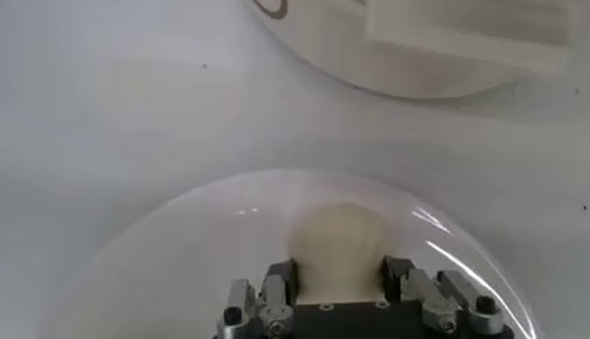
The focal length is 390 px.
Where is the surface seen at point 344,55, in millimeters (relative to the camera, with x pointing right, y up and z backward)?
(31, 71, -243)

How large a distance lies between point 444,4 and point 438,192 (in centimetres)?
14.7

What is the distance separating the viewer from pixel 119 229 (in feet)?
0.839

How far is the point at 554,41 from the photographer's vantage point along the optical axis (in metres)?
0.148

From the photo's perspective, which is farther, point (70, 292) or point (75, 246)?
point (75, 246)

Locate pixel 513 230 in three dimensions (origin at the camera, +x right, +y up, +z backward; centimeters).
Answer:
(15.1, -4.2, -25.6)

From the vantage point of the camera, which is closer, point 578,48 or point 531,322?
point 531,322

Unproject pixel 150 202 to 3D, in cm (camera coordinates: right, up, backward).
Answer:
(-9.5, -2.2, -26.0)

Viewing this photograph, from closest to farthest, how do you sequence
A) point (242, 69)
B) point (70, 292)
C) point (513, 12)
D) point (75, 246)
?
point (513, 12), point (70, 292), point (75, 246), point (242, 69)

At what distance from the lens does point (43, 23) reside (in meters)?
0.290

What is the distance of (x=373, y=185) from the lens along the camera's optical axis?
241mm

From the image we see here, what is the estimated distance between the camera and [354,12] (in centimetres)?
20.0

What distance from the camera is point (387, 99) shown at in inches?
11.05

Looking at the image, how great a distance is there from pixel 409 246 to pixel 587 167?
151mm

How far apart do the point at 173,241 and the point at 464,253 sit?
0.590ft

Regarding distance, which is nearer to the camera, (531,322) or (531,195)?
(531,322)

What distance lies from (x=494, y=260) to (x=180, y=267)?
19.6cm

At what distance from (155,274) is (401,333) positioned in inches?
6.12

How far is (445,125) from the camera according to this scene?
0.276m

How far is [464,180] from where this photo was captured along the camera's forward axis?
0.872 ft

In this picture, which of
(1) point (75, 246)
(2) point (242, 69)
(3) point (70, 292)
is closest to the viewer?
(3) point (70, 292)

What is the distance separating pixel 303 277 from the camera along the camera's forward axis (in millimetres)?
222

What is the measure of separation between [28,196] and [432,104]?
28.1 cm
